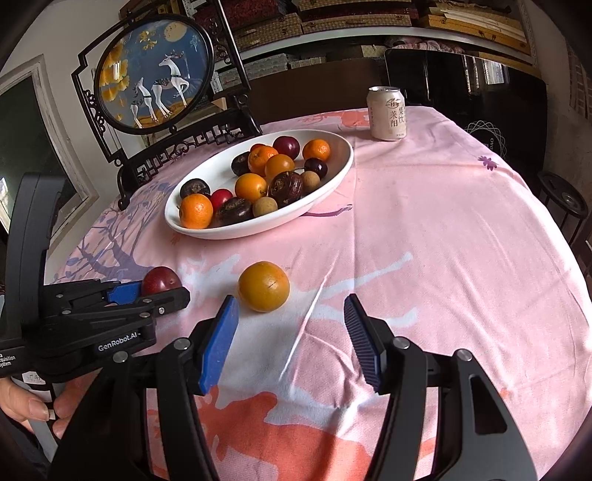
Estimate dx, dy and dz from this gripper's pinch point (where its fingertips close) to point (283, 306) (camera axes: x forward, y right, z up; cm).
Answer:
(3.3, -0.8, -1.1)

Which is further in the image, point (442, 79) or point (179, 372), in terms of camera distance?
point (442, 79)

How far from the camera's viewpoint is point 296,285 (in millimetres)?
173

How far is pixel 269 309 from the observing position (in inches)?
5.96

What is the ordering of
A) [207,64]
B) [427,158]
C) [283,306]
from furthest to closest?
[207,64] > [427,158] > [283,306]

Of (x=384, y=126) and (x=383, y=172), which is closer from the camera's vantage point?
(x=383, y=172)

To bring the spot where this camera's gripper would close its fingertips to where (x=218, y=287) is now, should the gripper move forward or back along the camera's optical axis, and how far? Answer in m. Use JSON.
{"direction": "forward", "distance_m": 0.062}

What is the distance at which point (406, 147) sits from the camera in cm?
29.0

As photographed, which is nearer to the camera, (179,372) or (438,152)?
(179,372)

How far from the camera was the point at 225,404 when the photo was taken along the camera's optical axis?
0.379ft

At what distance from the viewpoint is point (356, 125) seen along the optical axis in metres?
0.41

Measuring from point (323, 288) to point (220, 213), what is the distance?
5.10 inches

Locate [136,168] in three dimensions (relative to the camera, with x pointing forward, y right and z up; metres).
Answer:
(0.461, -0.400, 0.188)

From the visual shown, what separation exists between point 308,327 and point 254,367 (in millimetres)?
46

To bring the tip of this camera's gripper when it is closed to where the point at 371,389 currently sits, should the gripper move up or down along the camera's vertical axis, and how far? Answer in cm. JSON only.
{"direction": "down", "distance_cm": 4.8}

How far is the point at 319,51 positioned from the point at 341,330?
4.509 ft

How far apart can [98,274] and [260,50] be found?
117.4 centimetres

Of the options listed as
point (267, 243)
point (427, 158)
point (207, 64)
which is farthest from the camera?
point (207, 64)

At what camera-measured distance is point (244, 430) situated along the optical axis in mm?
101

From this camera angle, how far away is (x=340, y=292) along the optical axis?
15.9 cm

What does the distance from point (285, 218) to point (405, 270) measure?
110 mm

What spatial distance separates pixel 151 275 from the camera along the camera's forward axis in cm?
16.5

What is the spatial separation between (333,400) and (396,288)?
3.45 inches

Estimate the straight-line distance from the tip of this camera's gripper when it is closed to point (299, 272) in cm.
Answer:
5.5

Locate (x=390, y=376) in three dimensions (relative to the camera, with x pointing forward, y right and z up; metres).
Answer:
(0.065, 0.035, -0.048)

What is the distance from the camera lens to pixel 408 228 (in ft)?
0.60

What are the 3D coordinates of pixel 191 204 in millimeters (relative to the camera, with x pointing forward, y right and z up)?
(219, -105, 39)
